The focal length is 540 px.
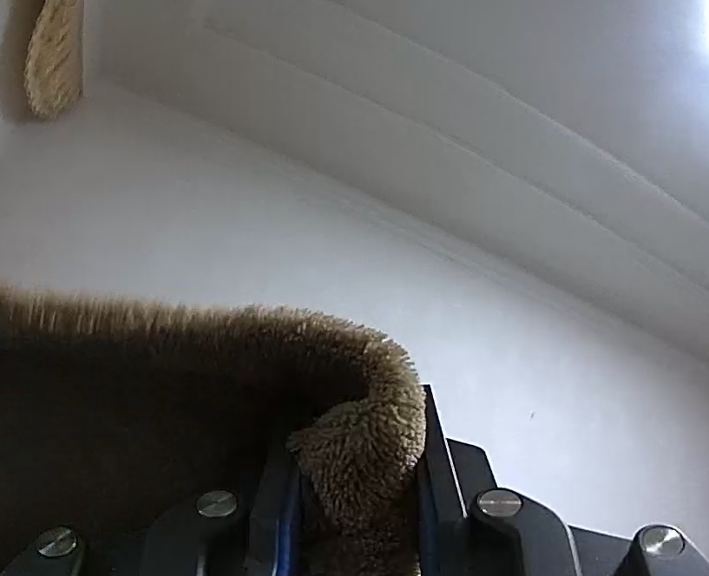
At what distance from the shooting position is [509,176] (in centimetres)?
210.9

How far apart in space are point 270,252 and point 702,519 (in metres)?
2.696

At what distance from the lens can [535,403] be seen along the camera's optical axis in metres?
2.223

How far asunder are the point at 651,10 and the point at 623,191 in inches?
32.34

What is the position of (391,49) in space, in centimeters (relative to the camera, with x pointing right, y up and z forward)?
(13.2, 84.5, 176.4)

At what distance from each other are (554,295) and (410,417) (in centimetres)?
267.7

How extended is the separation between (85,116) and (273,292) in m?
1.114

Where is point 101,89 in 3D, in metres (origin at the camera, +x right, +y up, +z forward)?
(-1.128, 0.862, 2.065)

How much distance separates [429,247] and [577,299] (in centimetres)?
89.6

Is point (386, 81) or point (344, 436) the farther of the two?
point (386, 81)

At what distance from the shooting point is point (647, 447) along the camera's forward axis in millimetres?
2388

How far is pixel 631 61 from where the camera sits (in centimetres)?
153.5

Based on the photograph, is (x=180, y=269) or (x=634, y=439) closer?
(x=180, y=269)

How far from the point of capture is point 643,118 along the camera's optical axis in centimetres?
170.7

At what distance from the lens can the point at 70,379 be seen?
3.71 inches

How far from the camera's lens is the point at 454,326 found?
7.353ft

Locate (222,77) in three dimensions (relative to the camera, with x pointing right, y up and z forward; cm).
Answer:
(-54.0, 85.0, 201.5)

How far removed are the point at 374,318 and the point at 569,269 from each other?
1043 millimetres

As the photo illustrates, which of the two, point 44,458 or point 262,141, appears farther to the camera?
point 262,141

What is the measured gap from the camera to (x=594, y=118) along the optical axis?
1771 millimetres

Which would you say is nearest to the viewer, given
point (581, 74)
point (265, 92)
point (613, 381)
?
point (581, 74)

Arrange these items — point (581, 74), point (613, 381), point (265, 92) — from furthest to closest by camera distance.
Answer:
point (613, 381)
point (265, 92)
point (581, 74)

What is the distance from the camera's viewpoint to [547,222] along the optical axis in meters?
2.252
